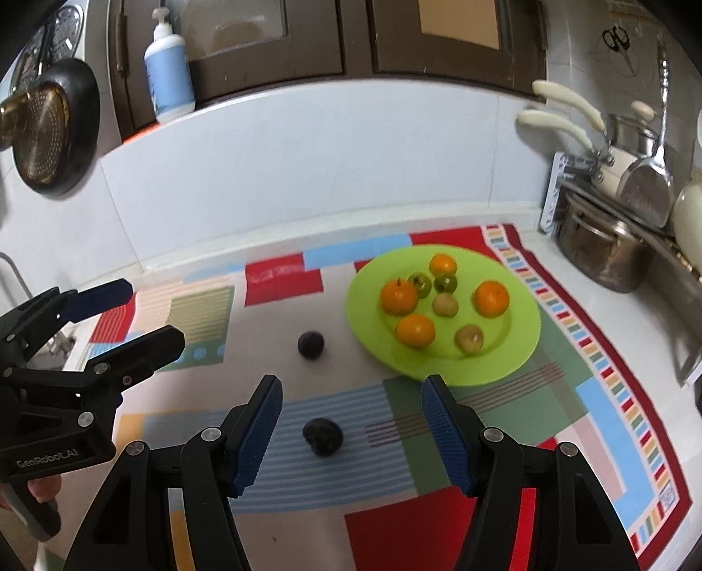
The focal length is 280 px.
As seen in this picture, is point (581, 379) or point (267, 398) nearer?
point (267, 398)

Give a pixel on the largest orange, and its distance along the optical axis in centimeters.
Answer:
[398,297], 28.1 centimeters

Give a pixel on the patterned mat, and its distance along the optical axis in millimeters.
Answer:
[419,532], 131 millimeters

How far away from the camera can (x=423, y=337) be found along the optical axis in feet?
0.807

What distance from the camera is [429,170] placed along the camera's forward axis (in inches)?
14.66

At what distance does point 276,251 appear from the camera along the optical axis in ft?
1.269

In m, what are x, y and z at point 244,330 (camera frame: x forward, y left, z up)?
(0.304, 0.123, -0.051)

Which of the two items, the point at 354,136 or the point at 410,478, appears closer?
the point at 410,478

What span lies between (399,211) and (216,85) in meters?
0.341

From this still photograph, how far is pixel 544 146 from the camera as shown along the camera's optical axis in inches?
14.17

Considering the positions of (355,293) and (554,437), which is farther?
(355,293)

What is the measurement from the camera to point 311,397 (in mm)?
232

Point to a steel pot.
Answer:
(606, 252)

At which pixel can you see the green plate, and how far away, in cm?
(525, 351), 22.4 cm

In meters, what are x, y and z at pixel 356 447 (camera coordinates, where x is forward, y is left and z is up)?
(0.192, -0.005, -0.126)

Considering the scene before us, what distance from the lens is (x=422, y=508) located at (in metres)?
0.146

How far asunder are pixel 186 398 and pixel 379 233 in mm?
329

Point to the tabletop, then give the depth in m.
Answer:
(570, 283), 0.325 m

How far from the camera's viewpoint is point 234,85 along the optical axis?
0.982 ft

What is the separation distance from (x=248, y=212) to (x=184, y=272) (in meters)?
0.138

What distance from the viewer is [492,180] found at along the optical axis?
39.4 centimetres

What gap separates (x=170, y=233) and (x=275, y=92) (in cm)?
24.8
